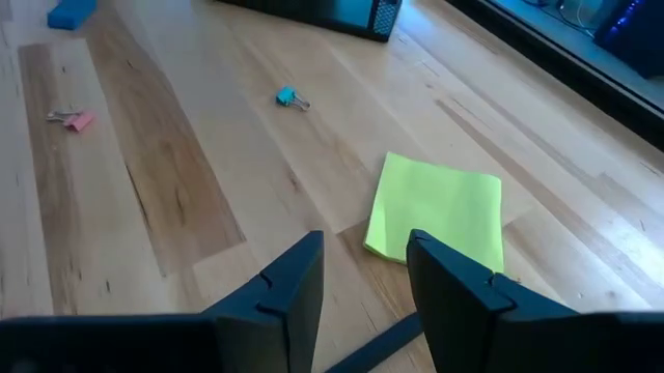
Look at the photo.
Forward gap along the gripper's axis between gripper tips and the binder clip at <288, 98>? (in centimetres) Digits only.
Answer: 15.9
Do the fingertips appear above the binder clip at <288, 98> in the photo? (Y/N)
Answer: N.
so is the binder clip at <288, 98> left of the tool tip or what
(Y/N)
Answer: Y.
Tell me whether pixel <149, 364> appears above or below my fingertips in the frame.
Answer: Below.
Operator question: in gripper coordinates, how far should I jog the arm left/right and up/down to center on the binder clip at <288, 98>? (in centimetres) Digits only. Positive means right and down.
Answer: -4.8, -2.9
